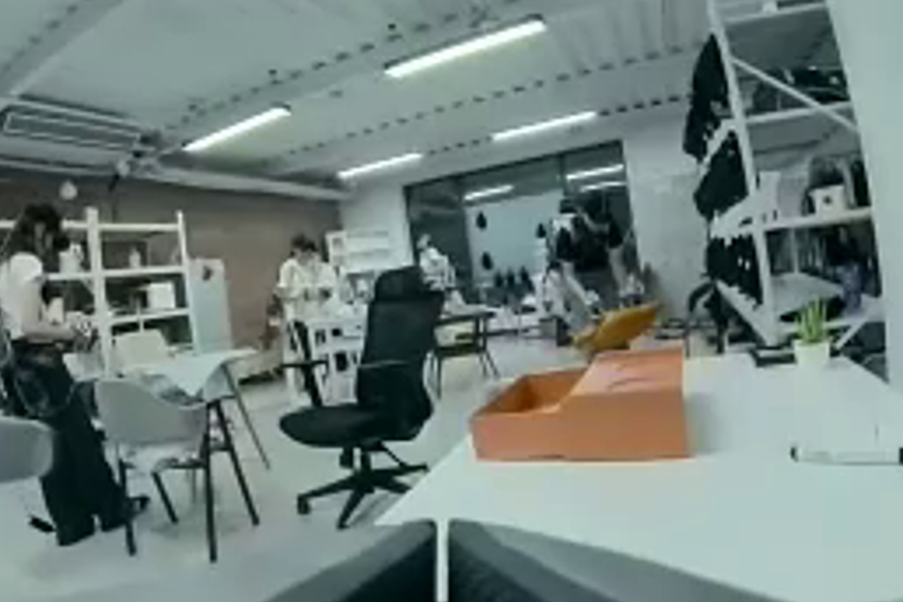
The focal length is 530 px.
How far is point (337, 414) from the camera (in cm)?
236.1
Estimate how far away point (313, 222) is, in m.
5.656
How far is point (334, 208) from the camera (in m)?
5.773
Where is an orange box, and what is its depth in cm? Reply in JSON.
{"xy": [621, 407], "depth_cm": 57.4}
